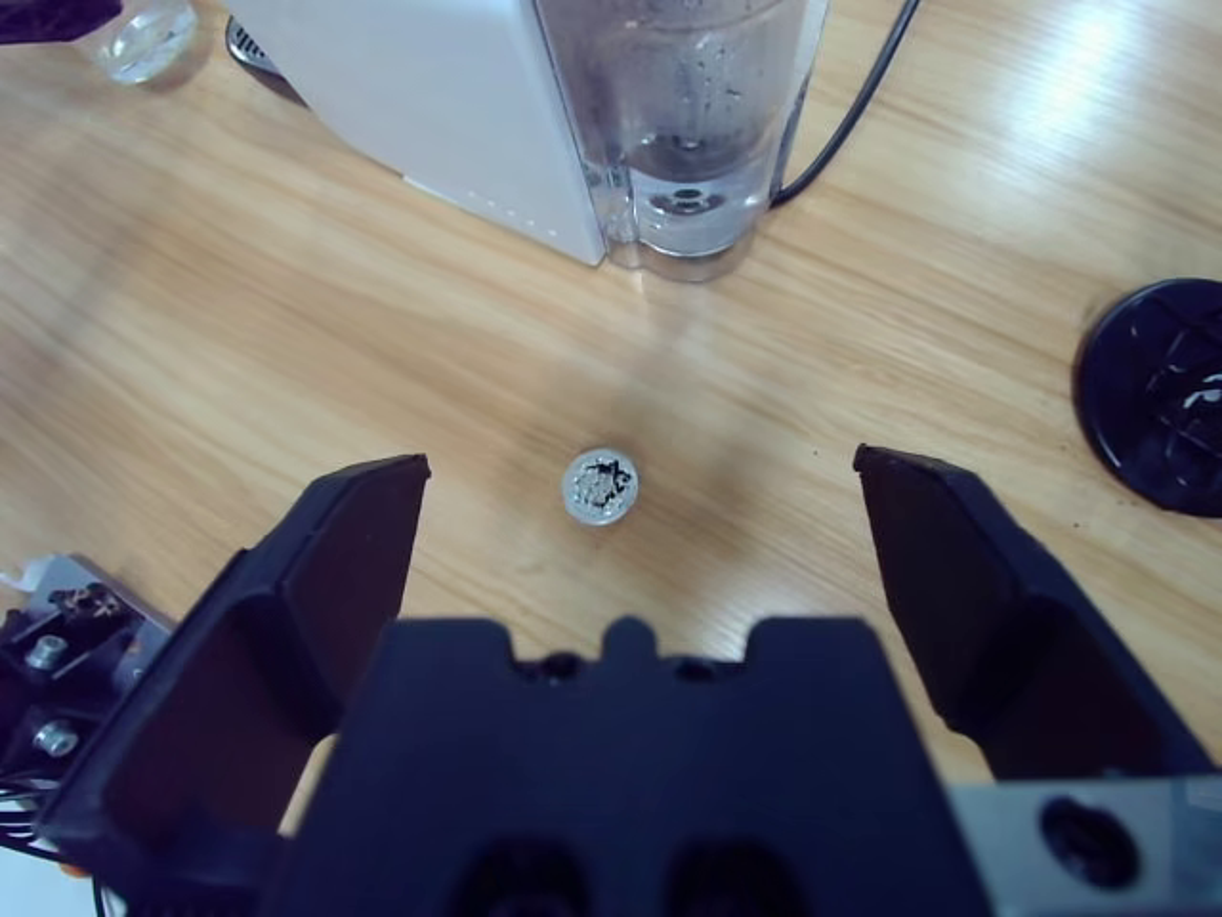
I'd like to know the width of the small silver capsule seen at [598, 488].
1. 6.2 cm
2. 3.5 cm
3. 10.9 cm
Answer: 2.
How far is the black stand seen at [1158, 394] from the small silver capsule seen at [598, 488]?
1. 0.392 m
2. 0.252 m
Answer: 2.
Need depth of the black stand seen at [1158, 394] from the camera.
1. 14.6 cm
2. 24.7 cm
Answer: 2.
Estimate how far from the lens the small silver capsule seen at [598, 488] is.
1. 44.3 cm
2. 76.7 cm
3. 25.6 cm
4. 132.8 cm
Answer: 3.
